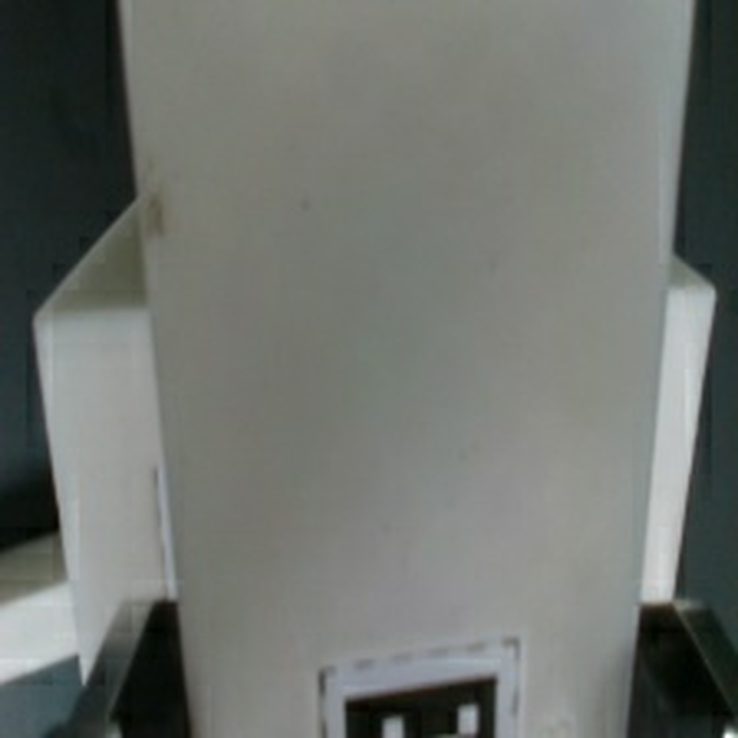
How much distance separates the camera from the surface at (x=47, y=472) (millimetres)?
241 millimetres or so.
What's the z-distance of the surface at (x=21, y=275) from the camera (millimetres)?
The surface at (x=21, y=275) sits about 223 millimetres away.
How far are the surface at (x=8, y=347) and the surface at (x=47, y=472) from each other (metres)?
Roughly 0.036 metres.
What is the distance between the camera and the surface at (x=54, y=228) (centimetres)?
The camera is 22.0 centimetres from the surface at (x=54, y=228).
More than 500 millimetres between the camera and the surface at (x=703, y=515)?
No
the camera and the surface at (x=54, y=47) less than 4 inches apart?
No
